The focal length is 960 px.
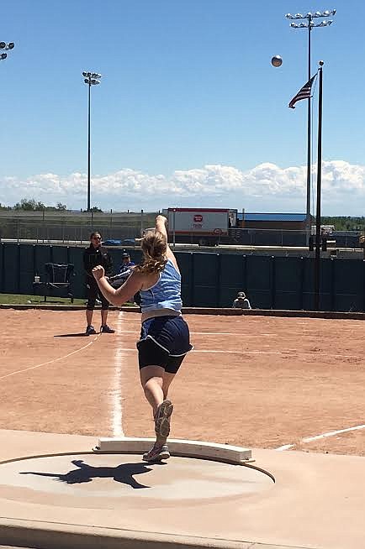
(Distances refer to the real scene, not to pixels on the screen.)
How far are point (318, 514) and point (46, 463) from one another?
230 centimetres

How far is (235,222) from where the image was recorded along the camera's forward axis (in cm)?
7575

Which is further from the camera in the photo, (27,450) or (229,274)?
(229,274)

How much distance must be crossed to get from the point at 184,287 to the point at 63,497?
95.8 ft

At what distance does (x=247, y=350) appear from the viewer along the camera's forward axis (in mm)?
15008

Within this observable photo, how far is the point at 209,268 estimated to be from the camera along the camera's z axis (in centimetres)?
3484

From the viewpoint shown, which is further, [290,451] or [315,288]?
[315,288]

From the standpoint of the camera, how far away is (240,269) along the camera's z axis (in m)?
34.2

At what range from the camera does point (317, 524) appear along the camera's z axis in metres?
5.55

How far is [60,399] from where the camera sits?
10.6m

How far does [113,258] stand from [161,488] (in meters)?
31.5

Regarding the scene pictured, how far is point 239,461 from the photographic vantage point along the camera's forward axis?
707cm

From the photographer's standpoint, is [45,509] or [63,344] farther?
[63,344]

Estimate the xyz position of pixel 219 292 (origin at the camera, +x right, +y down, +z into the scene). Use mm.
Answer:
(1327, 656, 34719)

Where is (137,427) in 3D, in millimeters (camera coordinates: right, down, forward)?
(-429, 1463, 9125)

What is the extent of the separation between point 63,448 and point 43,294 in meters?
30.5

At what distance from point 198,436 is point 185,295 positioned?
26.4m

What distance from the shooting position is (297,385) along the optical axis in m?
11.9

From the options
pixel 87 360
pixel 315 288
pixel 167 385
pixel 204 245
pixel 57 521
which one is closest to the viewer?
pixel 57 521

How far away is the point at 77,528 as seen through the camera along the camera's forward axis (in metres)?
5.45

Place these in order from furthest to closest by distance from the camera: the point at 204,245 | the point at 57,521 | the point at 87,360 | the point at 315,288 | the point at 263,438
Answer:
the point at 204,245, the point at 315,288, the point at 87,360, the point at 263,438, the point at 57,521

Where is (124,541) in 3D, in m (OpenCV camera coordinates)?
(-0.32, 1.48, 5.32)

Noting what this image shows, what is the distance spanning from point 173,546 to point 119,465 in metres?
1.93
